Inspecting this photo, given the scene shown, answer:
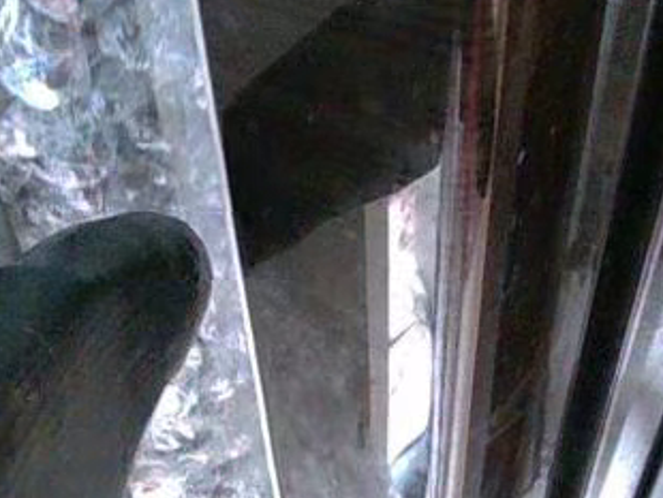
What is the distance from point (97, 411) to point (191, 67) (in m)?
0.043

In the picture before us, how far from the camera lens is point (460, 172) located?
0.103 metres

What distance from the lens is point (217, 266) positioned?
11.8 cm

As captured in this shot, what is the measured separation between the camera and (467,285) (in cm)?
11.7

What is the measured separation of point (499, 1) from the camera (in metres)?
0.086

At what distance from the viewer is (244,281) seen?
0.121 metres

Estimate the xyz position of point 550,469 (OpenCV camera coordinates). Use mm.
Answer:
(40, 40, 160)

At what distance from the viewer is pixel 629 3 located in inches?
3.77

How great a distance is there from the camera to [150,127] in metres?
0.108

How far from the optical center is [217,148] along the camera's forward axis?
107 mm

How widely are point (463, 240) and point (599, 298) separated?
29 mm

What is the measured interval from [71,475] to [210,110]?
0.047 meters

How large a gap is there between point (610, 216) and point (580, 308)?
1.9cm

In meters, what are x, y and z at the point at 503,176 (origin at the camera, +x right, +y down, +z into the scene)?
(0.021, -0.009, 0.105)

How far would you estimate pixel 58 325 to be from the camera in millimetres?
71

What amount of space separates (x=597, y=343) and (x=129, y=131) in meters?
0.077

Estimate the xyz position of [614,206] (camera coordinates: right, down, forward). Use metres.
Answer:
(0.038, -0.006, 0.114)

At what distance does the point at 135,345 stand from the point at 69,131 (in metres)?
0.040
